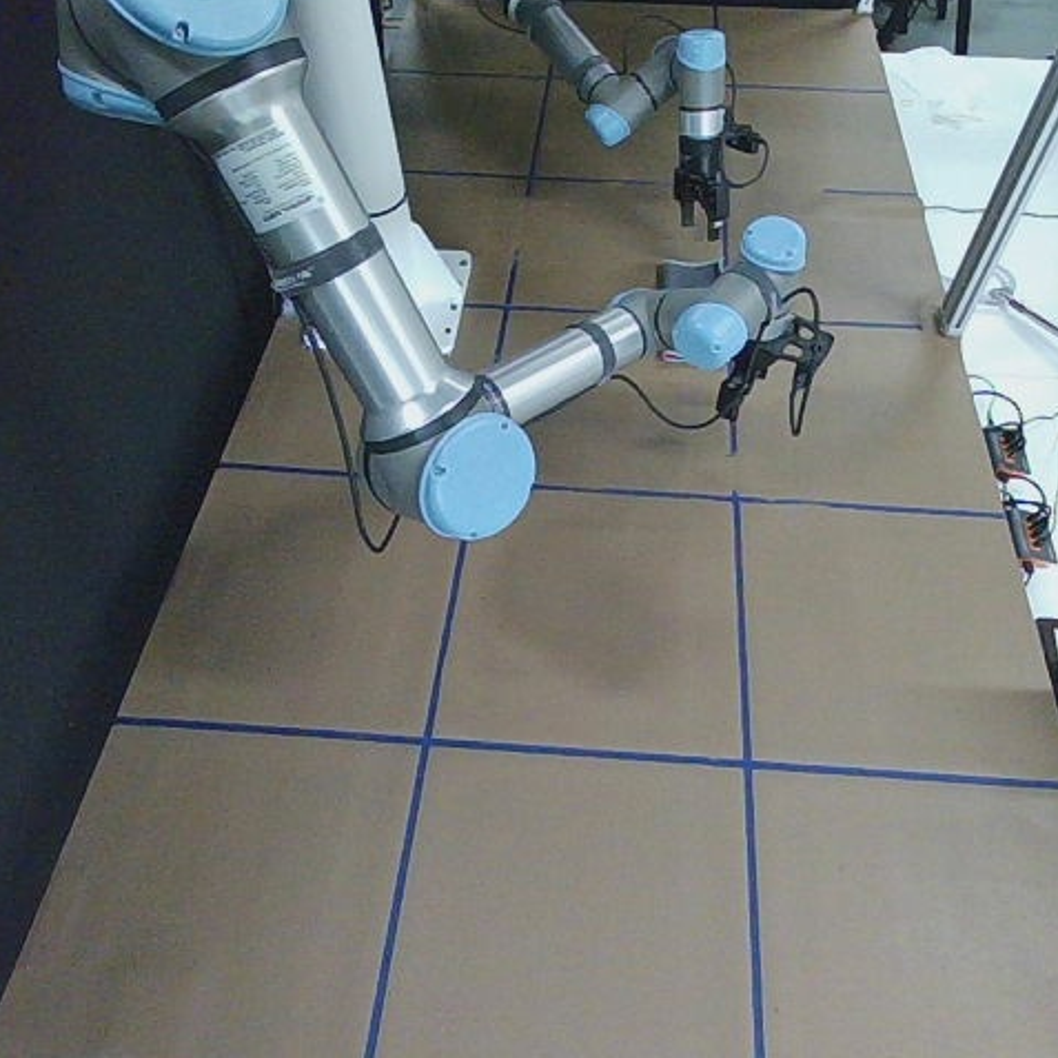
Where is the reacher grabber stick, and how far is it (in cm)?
(1001, 287), 164.9 cm
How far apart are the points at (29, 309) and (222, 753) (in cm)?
56.3
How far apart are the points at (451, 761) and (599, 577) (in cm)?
32.2
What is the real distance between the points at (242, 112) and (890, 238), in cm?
135.3
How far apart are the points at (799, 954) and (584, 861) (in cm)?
25.2
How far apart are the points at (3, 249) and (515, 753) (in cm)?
79.8
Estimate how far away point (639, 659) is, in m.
1.09
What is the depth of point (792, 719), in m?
1.04
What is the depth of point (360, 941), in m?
0.89
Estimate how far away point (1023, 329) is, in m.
1.60
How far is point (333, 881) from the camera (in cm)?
93.0
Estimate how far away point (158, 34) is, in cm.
52.8
